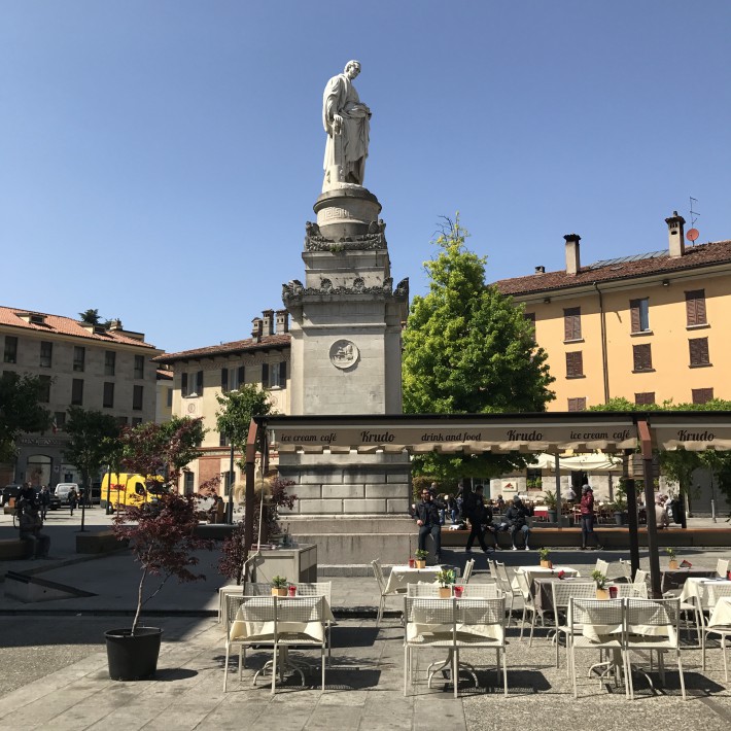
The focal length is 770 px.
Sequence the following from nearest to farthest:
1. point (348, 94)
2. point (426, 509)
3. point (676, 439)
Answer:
1. point (676, 439)
2. point (426, 509)
3. point (348, 94)

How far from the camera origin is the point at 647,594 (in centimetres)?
1001

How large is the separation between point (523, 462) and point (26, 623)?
2393 cm

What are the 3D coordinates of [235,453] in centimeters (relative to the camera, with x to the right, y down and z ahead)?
(-1039, 703, 6184)

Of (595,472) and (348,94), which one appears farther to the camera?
(595,472)

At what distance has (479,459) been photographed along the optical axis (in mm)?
30781

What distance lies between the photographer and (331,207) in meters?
19.9

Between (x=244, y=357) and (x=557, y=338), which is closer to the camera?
(x=557, y=338)

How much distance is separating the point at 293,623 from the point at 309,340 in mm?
10611

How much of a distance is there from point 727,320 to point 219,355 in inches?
1465

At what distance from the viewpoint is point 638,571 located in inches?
438

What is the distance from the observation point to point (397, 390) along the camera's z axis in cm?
1830

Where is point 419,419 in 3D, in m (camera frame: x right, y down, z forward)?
(0.84, 0.84, 12.05)

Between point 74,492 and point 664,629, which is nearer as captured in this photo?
point 664,629

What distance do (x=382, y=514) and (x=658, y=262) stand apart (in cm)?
3867

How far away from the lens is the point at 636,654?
371 inches

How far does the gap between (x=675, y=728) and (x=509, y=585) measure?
5027mm

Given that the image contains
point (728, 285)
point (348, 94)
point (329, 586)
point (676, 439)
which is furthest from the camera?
point (728, 285)

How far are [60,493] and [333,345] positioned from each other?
42.5 metres

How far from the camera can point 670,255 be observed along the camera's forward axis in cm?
4991

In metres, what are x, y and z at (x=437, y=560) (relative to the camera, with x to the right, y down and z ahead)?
(1.59, 4.33, 17.20)

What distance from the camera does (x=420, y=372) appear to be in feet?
111

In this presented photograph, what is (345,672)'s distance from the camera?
8.65 metres
